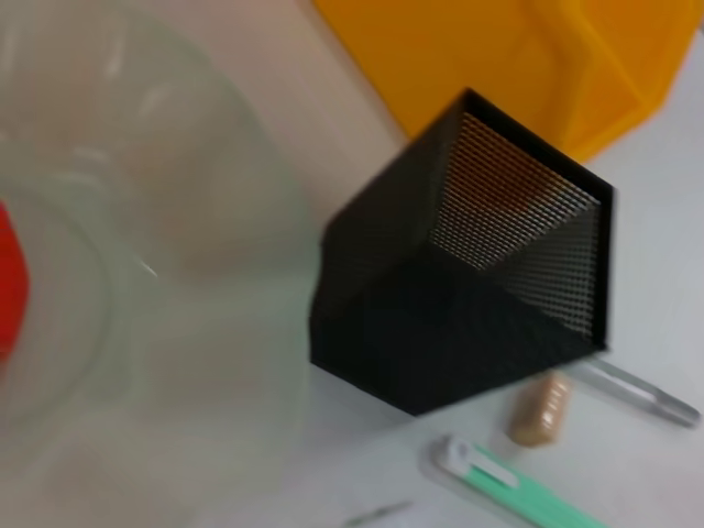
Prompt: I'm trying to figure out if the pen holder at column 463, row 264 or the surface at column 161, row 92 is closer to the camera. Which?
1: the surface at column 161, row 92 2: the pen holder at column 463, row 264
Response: 2

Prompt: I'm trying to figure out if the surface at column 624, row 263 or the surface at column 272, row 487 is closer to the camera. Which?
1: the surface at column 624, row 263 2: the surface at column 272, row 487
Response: 2

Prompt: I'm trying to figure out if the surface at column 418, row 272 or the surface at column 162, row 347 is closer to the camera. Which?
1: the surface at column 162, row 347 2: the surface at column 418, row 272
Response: 2

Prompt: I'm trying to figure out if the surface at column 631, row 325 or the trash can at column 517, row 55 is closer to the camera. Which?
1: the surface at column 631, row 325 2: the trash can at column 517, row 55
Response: 2

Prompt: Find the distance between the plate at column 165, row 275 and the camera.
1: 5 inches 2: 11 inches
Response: 2

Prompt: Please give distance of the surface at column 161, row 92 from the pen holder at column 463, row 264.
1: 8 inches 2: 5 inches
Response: 2

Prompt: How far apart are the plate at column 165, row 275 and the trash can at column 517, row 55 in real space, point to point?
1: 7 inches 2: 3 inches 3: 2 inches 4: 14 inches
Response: 1

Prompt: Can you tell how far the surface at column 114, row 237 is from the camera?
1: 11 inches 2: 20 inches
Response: 1

